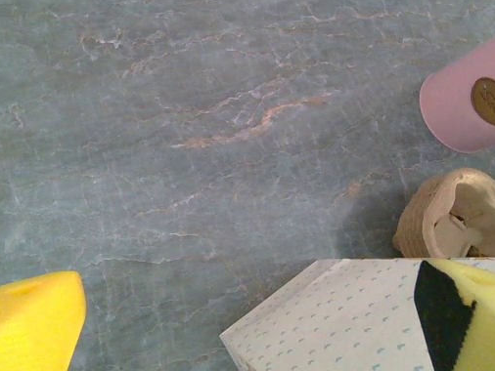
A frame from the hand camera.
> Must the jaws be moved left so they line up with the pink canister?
no
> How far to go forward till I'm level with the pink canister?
0.277 m
